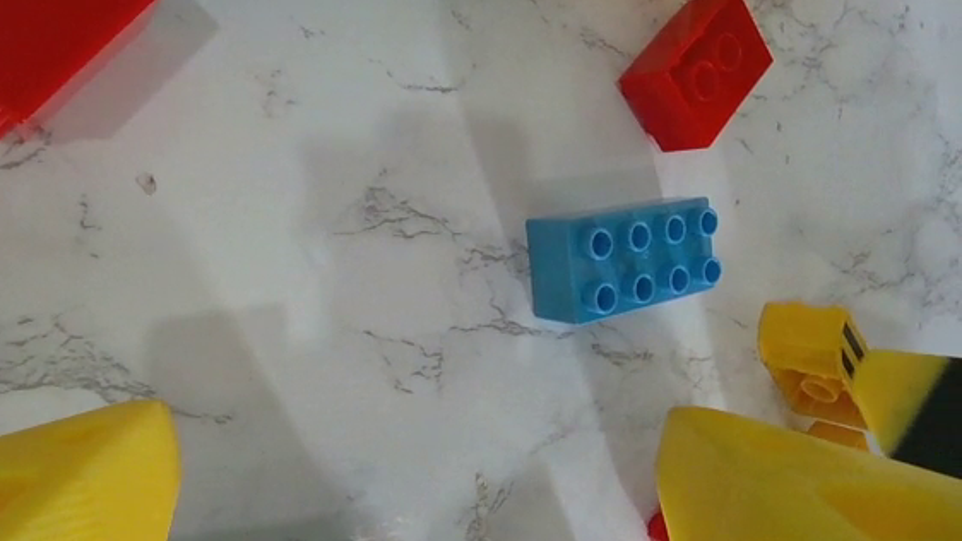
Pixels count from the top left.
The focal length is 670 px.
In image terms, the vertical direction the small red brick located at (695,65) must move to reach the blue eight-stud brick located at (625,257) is down.
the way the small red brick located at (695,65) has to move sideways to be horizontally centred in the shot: left.
